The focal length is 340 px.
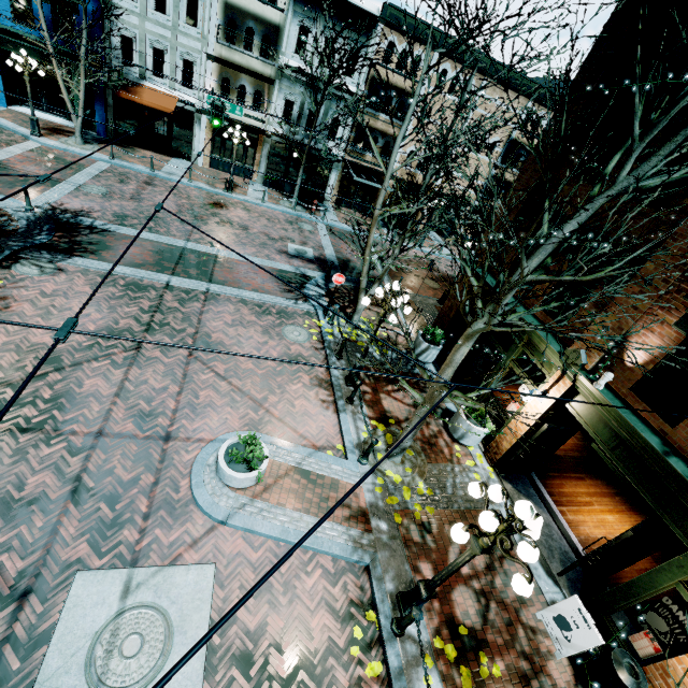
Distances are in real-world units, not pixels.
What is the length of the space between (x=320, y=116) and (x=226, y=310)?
1821 cm

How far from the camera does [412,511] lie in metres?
8.08

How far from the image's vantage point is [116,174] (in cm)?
1809

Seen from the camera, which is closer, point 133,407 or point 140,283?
point 133,407

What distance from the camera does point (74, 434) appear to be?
7.03m

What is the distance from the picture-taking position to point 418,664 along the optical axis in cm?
580

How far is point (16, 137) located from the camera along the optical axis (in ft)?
57.9

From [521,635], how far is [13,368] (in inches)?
477

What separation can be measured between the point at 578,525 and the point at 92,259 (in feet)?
55.9

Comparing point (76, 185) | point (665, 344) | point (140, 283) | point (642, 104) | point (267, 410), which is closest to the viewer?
point (642, 104)

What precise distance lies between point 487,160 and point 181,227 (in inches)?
926

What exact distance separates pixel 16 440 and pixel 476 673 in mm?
9460

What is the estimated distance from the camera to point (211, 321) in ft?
36.9

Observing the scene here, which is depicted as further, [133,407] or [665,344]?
[133,407]

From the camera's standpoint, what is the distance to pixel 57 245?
11.7m

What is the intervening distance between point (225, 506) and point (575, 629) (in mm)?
7022

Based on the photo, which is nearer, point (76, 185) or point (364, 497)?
point (364, 497)

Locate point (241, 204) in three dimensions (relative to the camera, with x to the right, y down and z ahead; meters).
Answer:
(-6.18, -8.38, 20.70)

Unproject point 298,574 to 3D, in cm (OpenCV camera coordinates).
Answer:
(-85, 428, 639)

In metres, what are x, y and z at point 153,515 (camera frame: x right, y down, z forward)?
(-3.53, 3.17, 6.37)

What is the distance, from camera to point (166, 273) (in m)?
12.5

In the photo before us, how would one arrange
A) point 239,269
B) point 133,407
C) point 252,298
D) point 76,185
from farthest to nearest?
point 76,185 > point 239,269 > point 252,298 > point 133,407

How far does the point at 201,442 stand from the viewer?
25.6ft
